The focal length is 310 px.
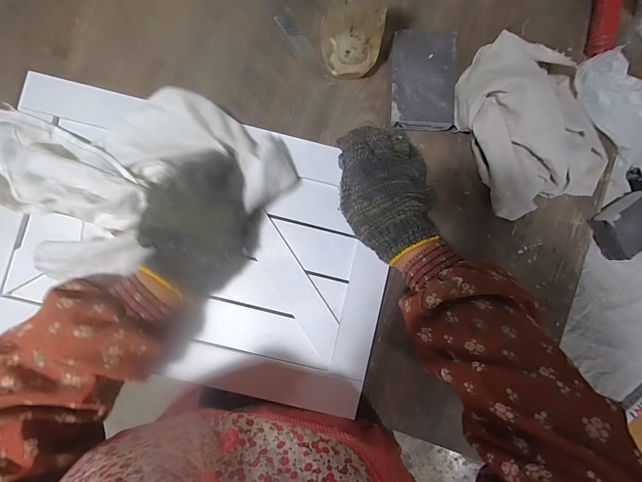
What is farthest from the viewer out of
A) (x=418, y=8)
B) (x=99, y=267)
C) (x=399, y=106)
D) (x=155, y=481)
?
(x=418, y=8)

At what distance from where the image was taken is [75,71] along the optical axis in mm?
342

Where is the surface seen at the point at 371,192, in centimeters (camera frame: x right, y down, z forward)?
(4.6, -4.4, 28.2)

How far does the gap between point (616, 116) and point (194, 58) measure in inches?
19.63

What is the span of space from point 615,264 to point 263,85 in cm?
45.8

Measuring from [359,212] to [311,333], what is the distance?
0.137 m

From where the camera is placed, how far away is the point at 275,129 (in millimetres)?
349

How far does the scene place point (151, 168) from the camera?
30.0cm

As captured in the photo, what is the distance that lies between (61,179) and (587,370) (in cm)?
58.9

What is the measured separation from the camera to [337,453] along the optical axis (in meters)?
0.214

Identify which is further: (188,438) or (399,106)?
(399,106)

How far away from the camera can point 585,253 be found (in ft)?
1.185

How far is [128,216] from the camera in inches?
11.15

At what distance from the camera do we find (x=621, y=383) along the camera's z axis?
36.1 centimetres

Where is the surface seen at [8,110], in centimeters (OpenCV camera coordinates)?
(-31.9, -13.3, 31.6)

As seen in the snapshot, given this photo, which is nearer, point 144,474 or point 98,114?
point 144,474

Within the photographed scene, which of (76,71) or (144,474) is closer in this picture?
(144,474)

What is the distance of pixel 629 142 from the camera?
370 millimetres

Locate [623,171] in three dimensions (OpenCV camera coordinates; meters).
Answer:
(0.373, -0.086, 0.381)

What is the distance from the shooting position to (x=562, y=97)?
1.146 ft

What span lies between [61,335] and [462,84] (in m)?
0.429

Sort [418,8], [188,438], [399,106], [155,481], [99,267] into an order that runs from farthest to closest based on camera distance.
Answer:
1. [418,8]
2. [399,106]
3. [99,267]
4. [188,438]
5. [155,481]

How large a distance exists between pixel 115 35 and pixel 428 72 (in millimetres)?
349
